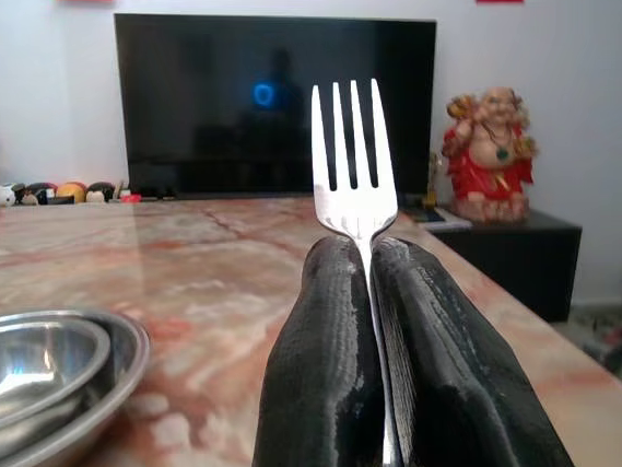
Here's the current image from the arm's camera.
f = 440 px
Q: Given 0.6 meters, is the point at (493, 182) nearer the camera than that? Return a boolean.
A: False
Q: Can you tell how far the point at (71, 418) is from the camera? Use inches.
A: 9.4 inches
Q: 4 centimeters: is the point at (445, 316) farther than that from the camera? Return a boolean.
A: True
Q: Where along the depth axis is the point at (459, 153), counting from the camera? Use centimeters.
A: 151.5 centimeters
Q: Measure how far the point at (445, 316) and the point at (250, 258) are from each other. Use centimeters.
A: 53.5 centimeters
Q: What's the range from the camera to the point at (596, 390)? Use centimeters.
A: 31.7 centimeters
